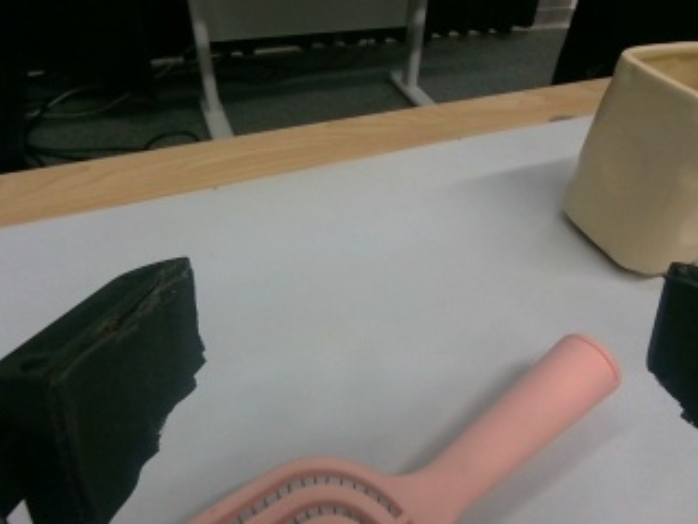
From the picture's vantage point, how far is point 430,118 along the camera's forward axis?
45.4 cm

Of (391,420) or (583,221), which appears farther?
(583,221)

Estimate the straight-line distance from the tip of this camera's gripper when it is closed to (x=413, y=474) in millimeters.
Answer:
87

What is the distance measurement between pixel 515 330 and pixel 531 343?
0.010 metres

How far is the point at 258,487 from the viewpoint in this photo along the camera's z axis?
0.504 ft

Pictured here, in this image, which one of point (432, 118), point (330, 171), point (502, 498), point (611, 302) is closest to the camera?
point (502, 498)

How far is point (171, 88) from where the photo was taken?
5.899 ft

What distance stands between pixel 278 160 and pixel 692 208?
0.289 meters

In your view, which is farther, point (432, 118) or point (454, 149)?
point (432, 118)

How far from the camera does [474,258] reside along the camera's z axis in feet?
0.941

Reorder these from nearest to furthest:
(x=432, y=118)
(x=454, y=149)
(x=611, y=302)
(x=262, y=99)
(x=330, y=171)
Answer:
(x=611, y=302) < (x=330, y=171) < (x=454, y=149) < (x=432, y=118) < (x=262, y=99)

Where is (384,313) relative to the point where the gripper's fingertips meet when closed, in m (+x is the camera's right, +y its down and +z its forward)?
(0.003, 0.020, 0.141)

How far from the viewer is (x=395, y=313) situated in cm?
25.4

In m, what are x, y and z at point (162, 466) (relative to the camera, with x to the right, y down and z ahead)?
(-0.074, 0.082, 0.194)

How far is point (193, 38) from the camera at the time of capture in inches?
59.28

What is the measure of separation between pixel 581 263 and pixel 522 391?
0.134 m

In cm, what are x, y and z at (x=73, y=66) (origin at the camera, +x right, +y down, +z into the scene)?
(-86.1, -61.3, 153.5)

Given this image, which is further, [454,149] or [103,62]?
[103,62]

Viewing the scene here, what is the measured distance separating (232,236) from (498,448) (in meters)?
0.195

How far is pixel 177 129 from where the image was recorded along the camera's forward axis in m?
1.603

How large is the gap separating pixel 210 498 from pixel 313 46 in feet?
7.149

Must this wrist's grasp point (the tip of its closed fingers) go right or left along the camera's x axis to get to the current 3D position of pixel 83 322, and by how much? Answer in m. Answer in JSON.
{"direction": "left", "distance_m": 0.054}

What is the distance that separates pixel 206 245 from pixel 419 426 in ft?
0.537

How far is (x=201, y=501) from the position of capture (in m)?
0.184

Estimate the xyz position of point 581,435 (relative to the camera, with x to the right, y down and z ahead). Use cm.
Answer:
(10.5, 7.8, 20.5)

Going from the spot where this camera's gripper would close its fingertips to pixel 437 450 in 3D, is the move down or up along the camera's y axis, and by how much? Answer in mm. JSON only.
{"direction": "down", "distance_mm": 73}

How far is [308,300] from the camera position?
25.9 cm
